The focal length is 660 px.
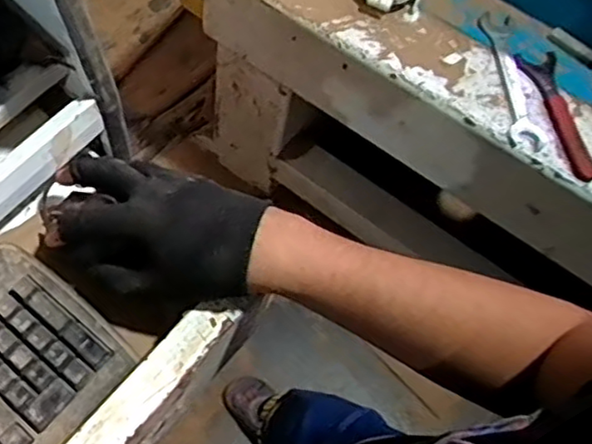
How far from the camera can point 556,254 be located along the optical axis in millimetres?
1202

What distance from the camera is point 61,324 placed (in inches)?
19.12

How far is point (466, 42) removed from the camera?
117.1 centimetres

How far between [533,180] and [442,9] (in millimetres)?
338

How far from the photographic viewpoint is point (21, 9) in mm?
539

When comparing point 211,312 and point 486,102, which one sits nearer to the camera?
point 211,312

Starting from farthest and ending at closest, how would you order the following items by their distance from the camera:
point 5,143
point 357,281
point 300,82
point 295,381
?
point 295,381 > point 300,82 > point 5,143 > point 357,281

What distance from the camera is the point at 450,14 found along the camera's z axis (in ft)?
3.915

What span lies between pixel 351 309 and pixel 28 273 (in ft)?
0.817

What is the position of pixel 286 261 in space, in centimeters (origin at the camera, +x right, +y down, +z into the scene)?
(-0.7, 2.7, 45.7)

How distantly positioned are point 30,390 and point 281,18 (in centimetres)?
89.9

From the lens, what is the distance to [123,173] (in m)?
0.478

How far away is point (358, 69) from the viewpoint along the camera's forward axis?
1175 mm

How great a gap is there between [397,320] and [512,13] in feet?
2.904

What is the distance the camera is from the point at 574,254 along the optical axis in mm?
1172

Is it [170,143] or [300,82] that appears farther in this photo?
[170,143]

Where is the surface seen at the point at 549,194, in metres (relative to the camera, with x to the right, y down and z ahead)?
(0.395, -0.045, 1.107)

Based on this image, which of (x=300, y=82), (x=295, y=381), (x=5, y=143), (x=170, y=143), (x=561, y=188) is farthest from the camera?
(x=170, y=143)

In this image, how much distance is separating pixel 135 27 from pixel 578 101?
52.94 inches

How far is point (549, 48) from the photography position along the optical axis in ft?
3.787

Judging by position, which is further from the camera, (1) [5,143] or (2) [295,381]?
(2) [295,381]

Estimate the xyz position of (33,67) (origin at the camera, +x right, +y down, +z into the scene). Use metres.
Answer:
(-0.224, -0.132, 0.542)

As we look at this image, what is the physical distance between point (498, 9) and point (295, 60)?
36.2 cm
